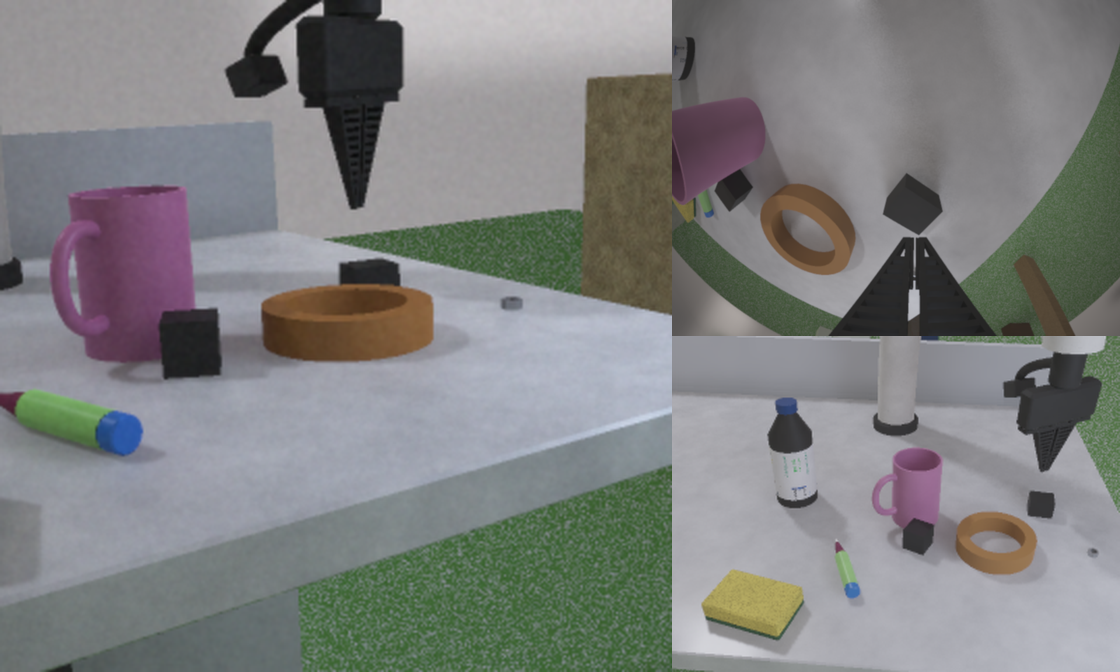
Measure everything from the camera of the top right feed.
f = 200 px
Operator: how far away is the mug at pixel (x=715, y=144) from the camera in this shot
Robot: In camera coordinates, the mug at pixel (x=715, y=144) has a depth of 0.101 m.
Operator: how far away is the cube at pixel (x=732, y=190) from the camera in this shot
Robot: In camera coordinates, the cube at pixel (x=732, y=190) has a depth of 0.160 m.
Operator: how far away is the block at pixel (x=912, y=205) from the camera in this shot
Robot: In camera coordinates, the block at pixel (x=912, y=205) has a depth of 0.144 m.
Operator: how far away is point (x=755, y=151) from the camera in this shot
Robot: In camera coordinates, point (x=755, y=151) has a depth of 0.155 m.
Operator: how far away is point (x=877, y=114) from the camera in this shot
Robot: In camera coordinates, point (x=877, y=114) has a depth of 0.148 m.
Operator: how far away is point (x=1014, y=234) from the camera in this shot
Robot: In camera coordinates, point (x=1014, y=234) has a depth of 1.004 m.
